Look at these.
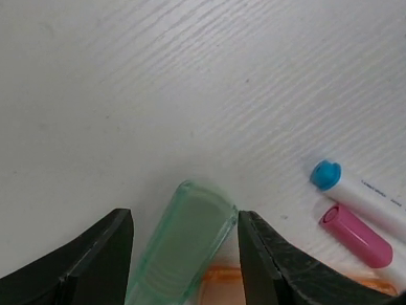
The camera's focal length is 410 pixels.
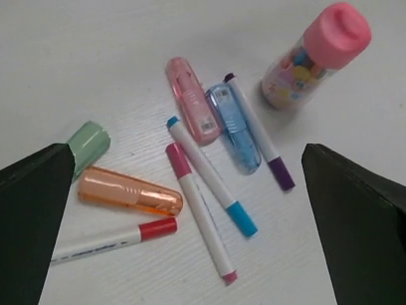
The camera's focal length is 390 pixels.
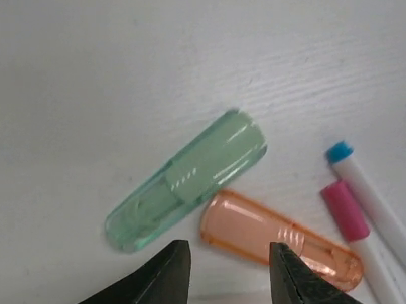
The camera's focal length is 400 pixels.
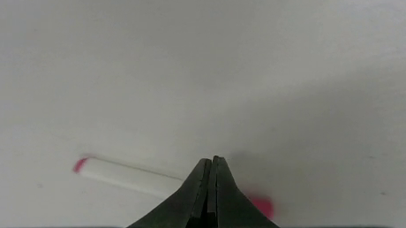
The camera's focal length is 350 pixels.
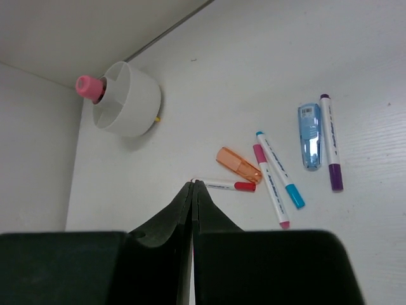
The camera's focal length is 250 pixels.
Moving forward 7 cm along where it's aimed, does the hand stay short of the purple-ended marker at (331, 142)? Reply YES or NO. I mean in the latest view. YES
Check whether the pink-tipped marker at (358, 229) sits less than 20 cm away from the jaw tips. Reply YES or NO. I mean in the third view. YES
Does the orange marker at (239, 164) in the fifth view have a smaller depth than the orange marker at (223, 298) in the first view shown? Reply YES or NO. NO
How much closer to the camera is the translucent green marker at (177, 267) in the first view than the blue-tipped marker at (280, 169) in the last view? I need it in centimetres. 17.2
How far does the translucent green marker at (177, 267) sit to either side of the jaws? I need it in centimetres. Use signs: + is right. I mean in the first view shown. -0.3
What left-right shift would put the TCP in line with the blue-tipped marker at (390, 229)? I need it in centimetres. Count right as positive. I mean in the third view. +8.3
